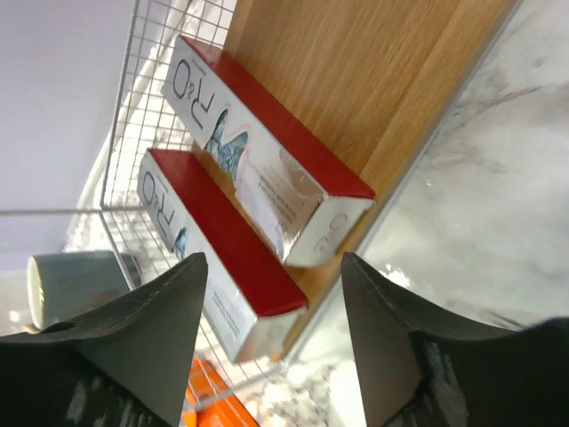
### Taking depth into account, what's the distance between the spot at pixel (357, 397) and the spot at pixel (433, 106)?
129 millimetres

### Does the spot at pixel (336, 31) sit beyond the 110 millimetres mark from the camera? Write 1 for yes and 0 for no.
1

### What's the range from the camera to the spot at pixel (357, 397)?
105 millimetres

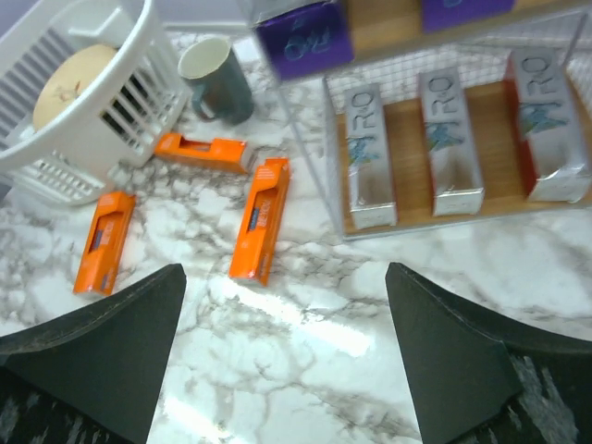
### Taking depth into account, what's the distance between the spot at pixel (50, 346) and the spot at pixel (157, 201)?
522 millimetres

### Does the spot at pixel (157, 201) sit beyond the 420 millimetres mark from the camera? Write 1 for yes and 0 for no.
1

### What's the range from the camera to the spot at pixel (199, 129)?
607 millimetres

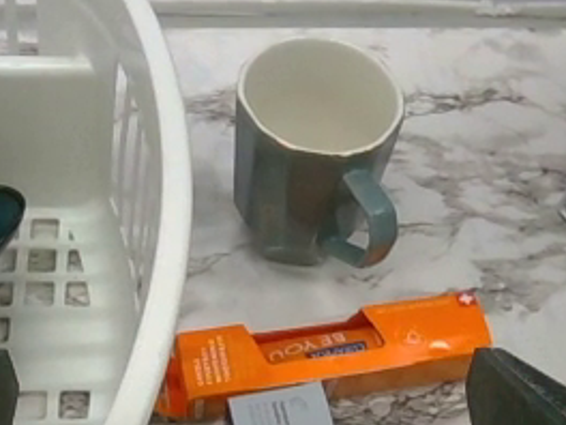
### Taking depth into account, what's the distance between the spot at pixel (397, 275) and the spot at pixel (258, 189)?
111 millimetres

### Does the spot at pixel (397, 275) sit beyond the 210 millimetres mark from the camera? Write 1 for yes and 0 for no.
1

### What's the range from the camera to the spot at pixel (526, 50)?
633 millimetres

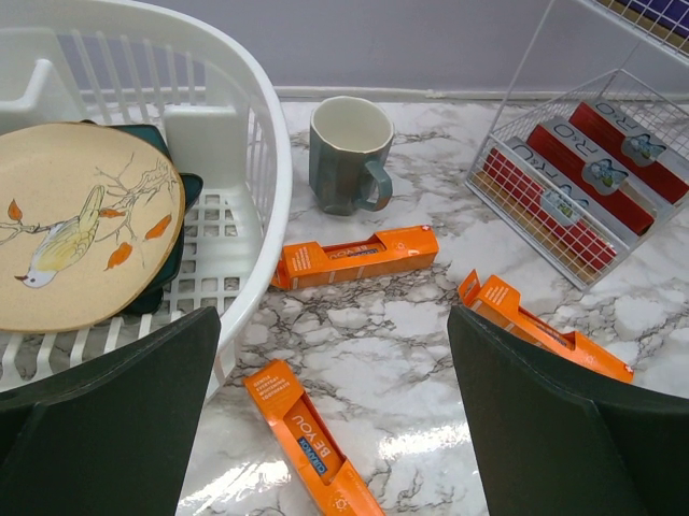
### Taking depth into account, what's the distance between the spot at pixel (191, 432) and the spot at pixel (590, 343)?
398 millimetres

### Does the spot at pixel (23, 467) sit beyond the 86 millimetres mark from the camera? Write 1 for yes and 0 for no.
0

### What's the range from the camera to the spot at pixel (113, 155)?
385 millimetres

